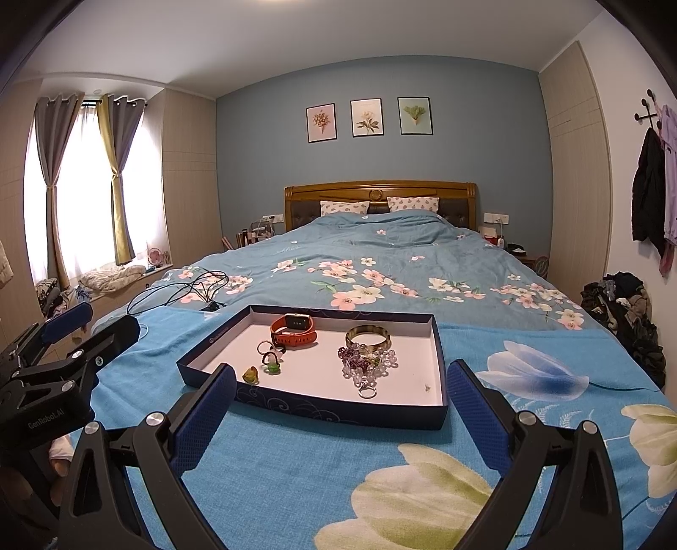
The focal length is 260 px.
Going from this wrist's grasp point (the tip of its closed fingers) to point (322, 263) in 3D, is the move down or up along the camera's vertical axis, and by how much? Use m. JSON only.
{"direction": "up", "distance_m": 0.138}

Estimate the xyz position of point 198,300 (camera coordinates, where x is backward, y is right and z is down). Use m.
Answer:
(-0.809, -0.492, 0.026)

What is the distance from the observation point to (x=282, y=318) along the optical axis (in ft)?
1.293

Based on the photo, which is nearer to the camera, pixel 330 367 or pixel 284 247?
pixel 330 367

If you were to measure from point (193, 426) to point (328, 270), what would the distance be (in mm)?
759

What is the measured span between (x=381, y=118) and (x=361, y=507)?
100.87 inches

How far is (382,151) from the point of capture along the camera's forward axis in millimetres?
2092

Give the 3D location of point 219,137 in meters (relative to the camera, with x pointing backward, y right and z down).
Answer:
(-2.428, -1.421, -1.841)

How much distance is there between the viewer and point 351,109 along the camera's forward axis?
2007 mm

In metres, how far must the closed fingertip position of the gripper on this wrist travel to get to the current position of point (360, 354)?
0.191

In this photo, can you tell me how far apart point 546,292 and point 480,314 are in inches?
15.07

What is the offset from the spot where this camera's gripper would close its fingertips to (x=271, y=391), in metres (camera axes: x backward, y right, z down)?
(-0.097, -0.066, 0.056)

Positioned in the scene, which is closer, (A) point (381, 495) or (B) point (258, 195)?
(A) point (381, 495)

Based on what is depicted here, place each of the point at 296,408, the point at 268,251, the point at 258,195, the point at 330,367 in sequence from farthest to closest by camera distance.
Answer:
1. the point at 258,195
2. the point at 268,251
3. the point at 330,367
4. the point at 296,408

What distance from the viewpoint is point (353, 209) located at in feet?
6.983

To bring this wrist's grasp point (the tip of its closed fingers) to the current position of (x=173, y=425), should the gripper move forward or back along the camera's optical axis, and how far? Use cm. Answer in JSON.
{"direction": "back", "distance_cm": 6.8}

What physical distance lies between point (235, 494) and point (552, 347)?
42.6cm

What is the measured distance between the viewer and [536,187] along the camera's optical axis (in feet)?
5.793

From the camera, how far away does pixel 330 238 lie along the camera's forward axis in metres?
1.515

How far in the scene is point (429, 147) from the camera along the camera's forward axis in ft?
6.435

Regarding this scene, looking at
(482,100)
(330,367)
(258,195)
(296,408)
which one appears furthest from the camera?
(258,195)

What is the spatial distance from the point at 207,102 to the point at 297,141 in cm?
133.0

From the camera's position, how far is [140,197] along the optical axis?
6.262 ft

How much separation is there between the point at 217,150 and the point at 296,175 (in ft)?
3.762

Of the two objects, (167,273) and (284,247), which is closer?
(167,273)

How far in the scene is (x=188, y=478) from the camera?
0.487ft

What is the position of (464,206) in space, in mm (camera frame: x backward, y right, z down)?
(-1968, 1072, -744)
